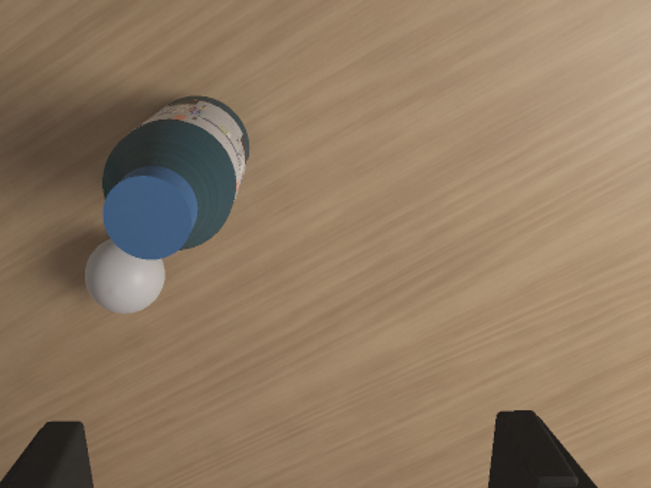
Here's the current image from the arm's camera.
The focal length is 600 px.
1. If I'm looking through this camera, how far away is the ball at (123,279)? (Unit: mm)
286
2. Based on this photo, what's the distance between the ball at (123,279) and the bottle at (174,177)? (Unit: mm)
104
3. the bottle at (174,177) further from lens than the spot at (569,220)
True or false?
False.
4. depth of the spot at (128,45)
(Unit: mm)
283
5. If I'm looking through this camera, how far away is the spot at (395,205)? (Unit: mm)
318
